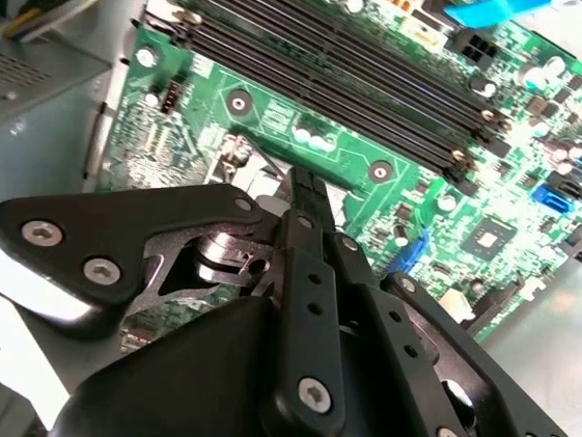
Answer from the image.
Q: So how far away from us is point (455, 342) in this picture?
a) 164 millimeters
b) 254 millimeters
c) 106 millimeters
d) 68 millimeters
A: c
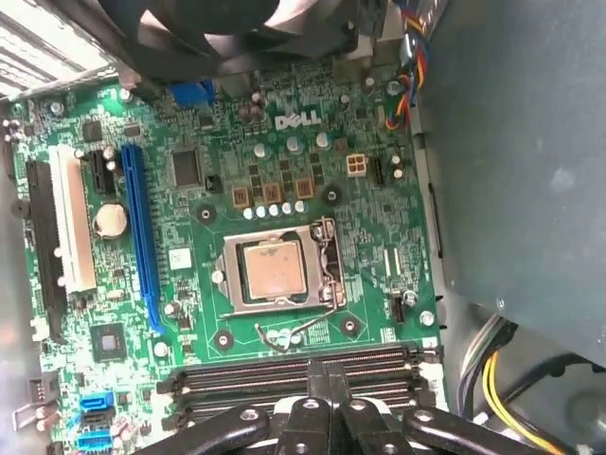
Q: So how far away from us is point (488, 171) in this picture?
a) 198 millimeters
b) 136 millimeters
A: b
